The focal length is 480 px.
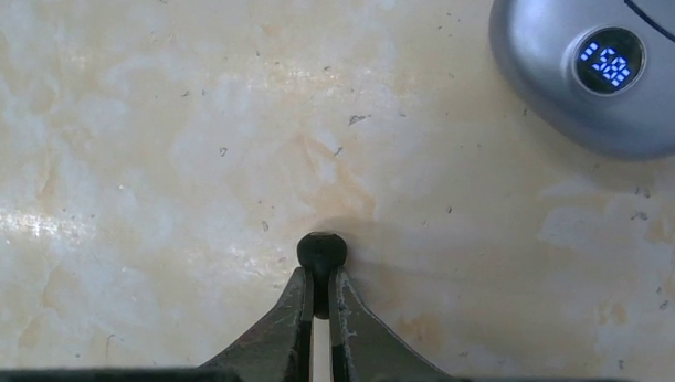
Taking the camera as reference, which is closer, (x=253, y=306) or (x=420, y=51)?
(x=420, y=51)

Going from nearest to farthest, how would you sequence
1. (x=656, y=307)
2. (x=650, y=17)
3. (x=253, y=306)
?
(x=650, y=17) → (x=656, y=307) → (x=253, y=306)

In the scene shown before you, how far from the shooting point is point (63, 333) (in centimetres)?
18.4

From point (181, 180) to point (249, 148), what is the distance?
0.028 m

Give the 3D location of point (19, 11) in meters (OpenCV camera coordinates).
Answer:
(-0.113, -0.063, 0.171)

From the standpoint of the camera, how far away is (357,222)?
155 millimetres

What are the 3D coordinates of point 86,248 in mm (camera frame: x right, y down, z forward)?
(-94, 22, 177)

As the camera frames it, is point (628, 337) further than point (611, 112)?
Yes

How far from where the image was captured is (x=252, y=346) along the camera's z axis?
87 mm

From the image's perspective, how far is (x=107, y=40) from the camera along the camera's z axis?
165 mm

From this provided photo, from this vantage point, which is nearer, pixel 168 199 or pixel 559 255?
pixel 559 255

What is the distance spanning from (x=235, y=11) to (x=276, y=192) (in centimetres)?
5.9

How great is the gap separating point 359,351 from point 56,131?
147 millimetres

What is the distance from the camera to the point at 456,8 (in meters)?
0.142

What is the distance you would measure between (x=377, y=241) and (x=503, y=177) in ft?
0.143

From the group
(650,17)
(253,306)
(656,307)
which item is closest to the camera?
(650,17)

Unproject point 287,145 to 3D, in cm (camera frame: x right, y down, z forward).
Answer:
(-1.6, -1.5, 15.7)

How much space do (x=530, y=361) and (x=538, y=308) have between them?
0.018 metres

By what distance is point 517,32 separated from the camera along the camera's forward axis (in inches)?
4.59

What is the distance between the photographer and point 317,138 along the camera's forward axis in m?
0.154

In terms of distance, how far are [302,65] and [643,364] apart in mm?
140

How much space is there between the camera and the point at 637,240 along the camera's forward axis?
0.456 feet

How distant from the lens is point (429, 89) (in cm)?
14.6
